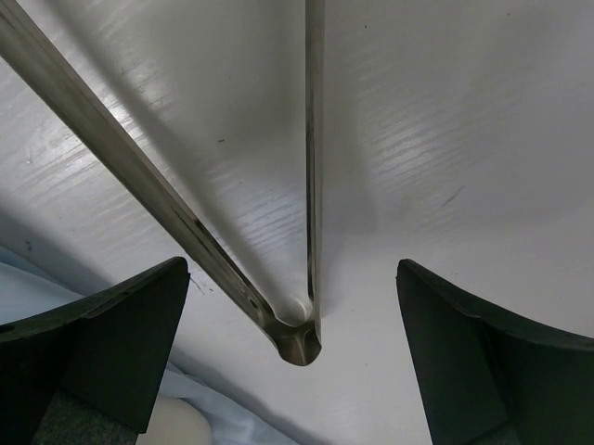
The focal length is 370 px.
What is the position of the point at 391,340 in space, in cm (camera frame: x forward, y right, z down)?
(20.5, 4.8, 6.8)

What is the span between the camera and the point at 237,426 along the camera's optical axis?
0.22 metres

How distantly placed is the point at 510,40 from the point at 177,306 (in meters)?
0.15

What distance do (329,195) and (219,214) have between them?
0.05 metres

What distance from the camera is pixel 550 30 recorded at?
0.12 meters

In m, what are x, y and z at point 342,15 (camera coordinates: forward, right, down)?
(0.116, 0.012, -0.066)

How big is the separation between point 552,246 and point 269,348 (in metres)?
0.15

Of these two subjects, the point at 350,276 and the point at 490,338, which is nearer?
the point at 490,338

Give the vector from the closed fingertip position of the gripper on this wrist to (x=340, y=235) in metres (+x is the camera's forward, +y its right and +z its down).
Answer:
(0.014, 0.021, -0.012)

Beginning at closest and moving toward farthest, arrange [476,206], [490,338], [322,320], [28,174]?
[490,338] → [28,174] → [476,206] → [322,320]

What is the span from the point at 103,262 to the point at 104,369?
3.23 inches

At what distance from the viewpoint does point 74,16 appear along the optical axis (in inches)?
4.32

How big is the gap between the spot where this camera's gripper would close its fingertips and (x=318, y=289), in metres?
0.04

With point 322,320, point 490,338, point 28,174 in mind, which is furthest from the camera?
point 322,320

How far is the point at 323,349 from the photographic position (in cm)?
20.4

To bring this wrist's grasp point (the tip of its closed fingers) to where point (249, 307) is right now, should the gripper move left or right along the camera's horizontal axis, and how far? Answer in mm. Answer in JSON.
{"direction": "left", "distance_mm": 22}

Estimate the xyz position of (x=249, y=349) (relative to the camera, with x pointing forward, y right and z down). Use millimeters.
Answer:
(199, -31, 71)

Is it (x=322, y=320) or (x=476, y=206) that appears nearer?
(x=476, y=206)

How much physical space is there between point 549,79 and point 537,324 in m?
0.10

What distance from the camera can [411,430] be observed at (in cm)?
26.0

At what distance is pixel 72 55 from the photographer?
115 millimetres

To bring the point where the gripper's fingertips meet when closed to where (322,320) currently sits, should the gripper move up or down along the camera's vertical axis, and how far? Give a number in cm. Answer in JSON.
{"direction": "down", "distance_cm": 3.4}

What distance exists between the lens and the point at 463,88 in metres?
0.13

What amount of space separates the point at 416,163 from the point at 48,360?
13.2cm

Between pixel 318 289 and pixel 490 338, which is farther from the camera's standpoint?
pixel 318 289

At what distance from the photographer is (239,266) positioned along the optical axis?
0.17 metres

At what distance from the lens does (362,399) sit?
0.764 ft
